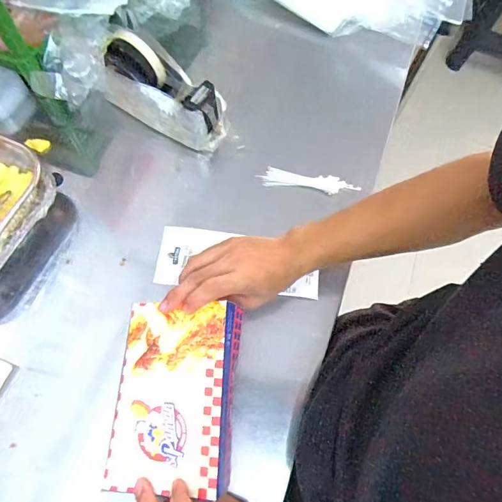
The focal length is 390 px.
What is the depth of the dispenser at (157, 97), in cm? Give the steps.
Edges: (103, 54), (226, 132)
Actual size ≈ 20.1 cm
Apparent size = √((226 - 103)² + (132 - 54)²) = 146 px
Depth = focal length · actual size / apparent size = 390 · 20.1 / 146 = 53.7 cm
